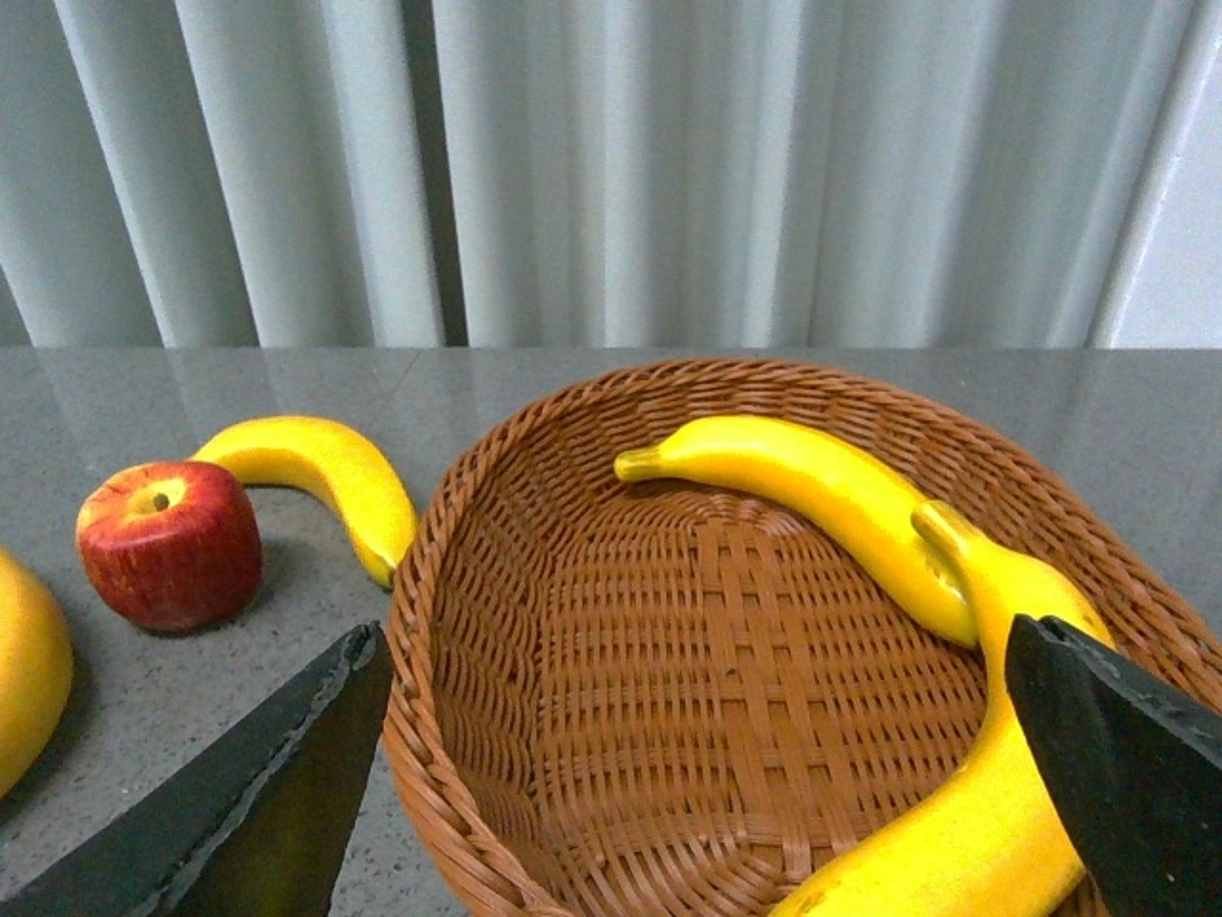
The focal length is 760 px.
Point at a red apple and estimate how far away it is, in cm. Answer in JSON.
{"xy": [167, 533], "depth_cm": 30.5}
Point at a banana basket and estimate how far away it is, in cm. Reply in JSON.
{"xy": [663, 702], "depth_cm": 28.3}
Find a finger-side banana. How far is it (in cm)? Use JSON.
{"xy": [799, 467], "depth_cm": 36.6}
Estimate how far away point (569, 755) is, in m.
0.261
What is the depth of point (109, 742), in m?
0.281
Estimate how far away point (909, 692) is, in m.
0.287
